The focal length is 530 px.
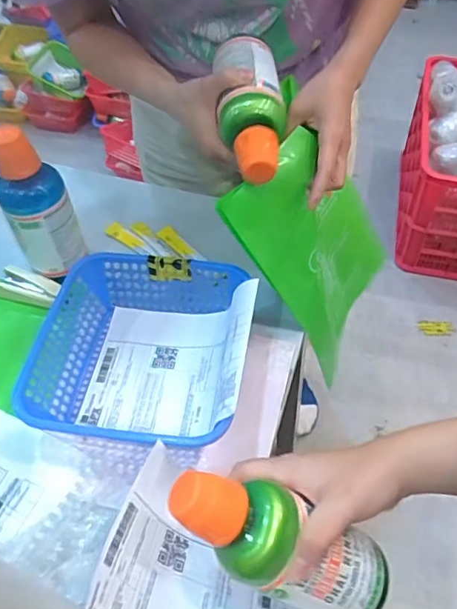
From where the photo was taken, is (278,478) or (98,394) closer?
(278,478)

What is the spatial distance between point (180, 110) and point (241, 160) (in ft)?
0.360

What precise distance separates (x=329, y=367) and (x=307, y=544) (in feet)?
1.019

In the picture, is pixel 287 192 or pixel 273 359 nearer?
pixel 287 192

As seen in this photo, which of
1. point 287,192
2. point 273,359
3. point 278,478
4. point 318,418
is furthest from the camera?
point 318,418

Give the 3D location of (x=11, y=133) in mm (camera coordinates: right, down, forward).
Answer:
(-207, -164, 505)

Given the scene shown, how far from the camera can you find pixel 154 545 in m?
0.438

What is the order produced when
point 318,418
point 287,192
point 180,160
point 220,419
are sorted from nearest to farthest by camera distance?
point 220,419
point 287,192
point 180,160
point 318,418

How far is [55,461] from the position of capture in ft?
1.712

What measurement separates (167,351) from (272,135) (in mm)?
253

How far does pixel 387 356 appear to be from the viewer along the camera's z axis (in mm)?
1435

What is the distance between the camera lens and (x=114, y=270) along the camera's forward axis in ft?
1.901

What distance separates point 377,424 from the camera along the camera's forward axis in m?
1.329

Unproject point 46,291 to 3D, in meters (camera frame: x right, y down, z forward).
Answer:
(-0.208, -0.016, 0.620)

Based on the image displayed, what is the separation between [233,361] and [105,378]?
155 mm

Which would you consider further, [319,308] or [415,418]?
[415,418]

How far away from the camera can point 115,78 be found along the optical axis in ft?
1.958

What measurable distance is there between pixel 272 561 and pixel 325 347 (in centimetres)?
31.0

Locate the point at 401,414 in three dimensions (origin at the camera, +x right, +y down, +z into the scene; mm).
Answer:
(437, 275, 1341)

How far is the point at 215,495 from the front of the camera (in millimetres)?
374

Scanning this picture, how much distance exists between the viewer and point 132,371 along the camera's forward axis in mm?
570

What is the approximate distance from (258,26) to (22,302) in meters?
0.411

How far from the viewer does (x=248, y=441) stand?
537 mm
